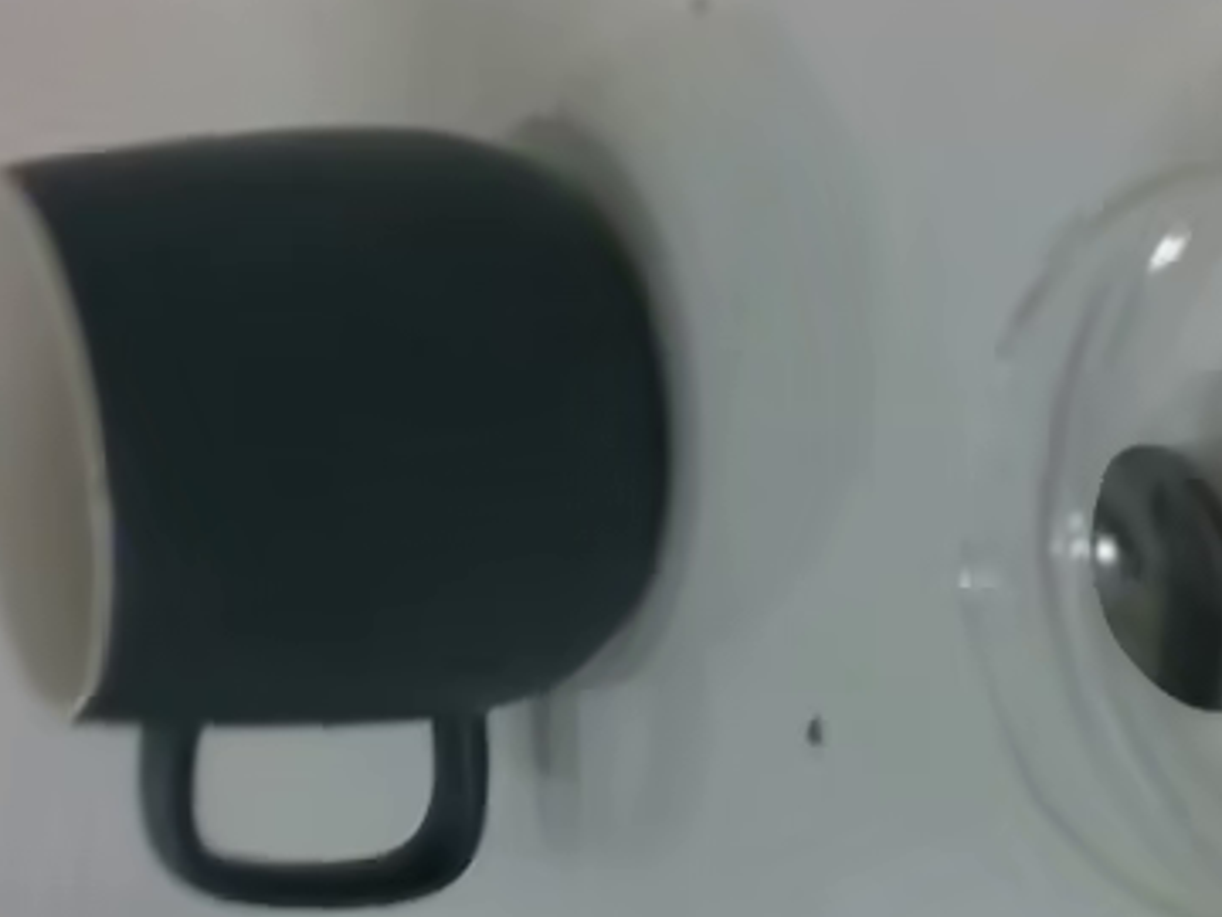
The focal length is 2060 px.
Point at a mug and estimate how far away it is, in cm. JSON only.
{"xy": [317, 395], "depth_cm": 28.1}
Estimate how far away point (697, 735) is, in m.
0.324
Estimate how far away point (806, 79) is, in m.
0.274
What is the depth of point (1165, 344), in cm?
22.7
